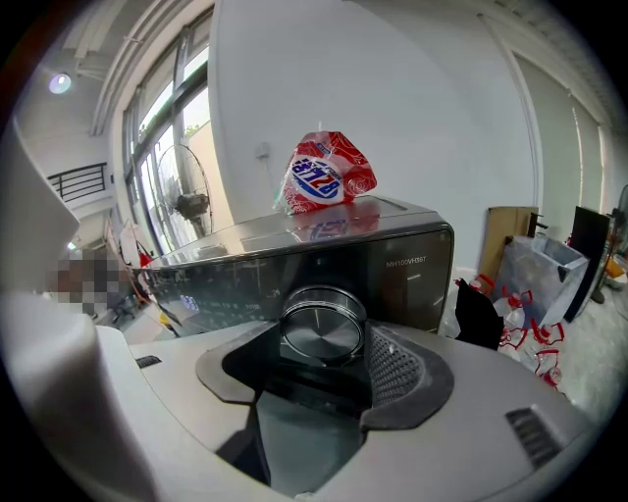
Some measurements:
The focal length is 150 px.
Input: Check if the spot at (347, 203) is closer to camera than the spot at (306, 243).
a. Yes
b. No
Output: b.
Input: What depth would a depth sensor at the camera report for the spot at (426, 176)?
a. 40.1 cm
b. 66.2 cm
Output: b.
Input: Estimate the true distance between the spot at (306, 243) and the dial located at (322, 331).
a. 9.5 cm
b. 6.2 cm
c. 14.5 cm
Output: b.
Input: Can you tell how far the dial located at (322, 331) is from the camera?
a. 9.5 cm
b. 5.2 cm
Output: a.
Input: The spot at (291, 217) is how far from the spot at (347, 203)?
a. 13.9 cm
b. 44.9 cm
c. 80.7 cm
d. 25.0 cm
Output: a.
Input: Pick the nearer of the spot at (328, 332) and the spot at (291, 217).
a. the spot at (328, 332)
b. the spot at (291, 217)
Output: a.
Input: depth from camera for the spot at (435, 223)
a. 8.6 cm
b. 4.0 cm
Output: a.
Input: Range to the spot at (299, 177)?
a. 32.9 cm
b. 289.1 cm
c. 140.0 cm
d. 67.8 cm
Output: a.
